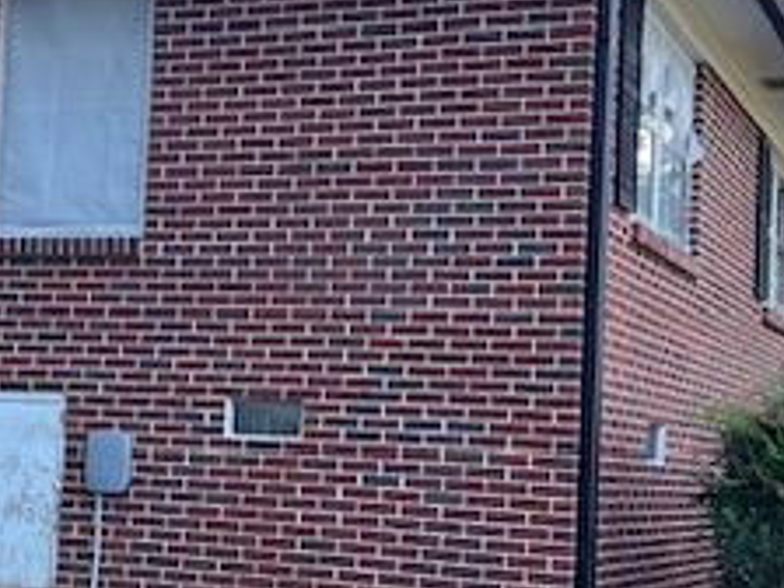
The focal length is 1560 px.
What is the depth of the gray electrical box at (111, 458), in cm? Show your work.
Endpoints: (108, 428), (108, 497)
True span ≈ 34.4 cm
Span in the image = 497 - 428 = 69 px
Depth = focal length × true span / span in the image = 1560 × 34.4 / 69 = 777.7 cm
